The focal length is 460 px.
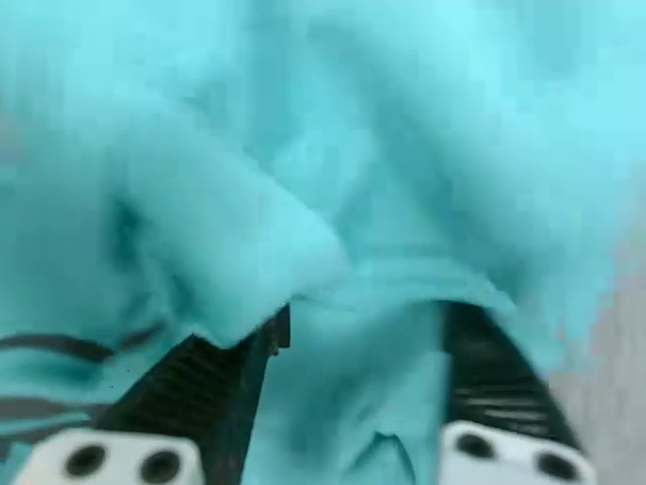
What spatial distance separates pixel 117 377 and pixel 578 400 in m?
0.163

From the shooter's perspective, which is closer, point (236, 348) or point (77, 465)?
point (77, 465)

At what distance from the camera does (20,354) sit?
13.2 cm

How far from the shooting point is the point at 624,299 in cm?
15.4

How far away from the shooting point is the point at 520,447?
75 mm

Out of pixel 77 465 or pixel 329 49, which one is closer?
pixel 77 465

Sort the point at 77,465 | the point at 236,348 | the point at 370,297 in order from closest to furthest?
the point at 77,465 < the point at 236,348 < the point at 370,297

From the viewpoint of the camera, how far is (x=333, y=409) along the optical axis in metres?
0.151

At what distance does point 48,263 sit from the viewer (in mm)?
122

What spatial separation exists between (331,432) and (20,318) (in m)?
0.100

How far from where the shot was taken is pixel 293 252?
0.391 ft

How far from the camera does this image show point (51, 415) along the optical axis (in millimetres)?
135

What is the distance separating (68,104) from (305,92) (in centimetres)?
5.6

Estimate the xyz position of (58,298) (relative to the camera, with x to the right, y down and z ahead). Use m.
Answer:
(-0.072, 0.017, 0.127)

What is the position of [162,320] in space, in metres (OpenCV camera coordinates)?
(-0.044, 0.024, 0.131)

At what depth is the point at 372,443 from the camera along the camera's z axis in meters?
0.153

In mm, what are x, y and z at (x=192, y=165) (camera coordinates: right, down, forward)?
(-30, -17, 112)

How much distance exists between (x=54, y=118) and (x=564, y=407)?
0.630ft

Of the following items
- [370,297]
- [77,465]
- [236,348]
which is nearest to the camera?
[77,465]

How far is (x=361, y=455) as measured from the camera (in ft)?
0.504

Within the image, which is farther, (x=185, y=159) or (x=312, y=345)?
(x=312, y=345)

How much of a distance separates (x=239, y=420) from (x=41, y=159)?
0.078 metres

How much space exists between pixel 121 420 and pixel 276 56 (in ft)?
0.284
